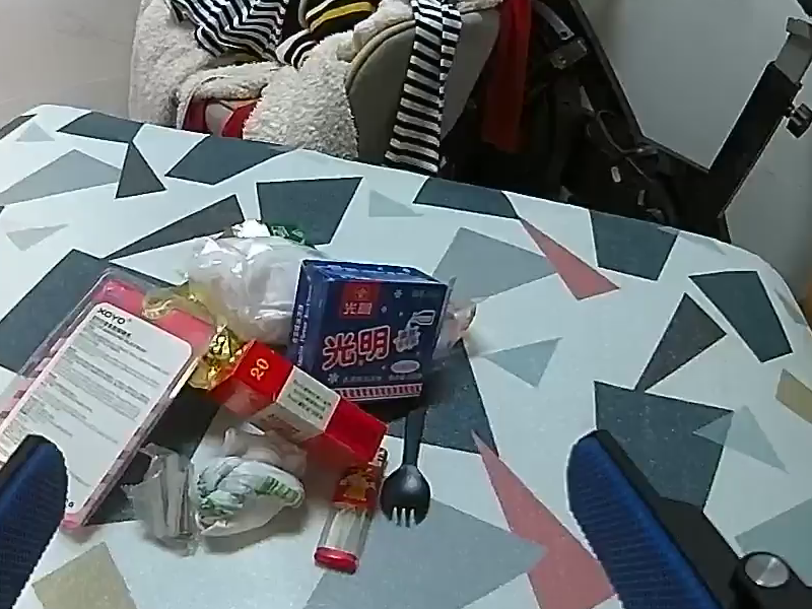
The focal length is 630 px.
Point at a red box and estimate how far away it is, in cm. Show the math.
Position in the image: (265, 389)
Edges: (235, 369), (376, 454)
Span in pixels = √((376 - 235)² + (454 - 369)²) = 165 px
Physical span ≈ 8.7 cm
Depth = focal length · physical span / span in pixels = 630 · 8.7 / 165 = 33.2 cm
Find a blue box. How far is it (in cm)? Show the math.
Position in the image: (366, 325)
Edges: (293, 322), (437, 341)
Span in pixels = √((437 - 293)² + (341 - 322)²) = 145 px
Physical span ≈ 9.0 cm
Depth = focal length · physical span / span in pixels = 630 · 9.0 / 145 = 39.1 cm
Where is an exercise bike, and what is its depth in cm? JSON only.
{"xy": [614, 174], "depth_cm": 87.3}
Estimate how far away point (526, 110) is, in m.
1.12
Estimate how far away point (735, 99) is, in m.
1.02
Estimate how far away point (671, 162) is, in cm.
95.6
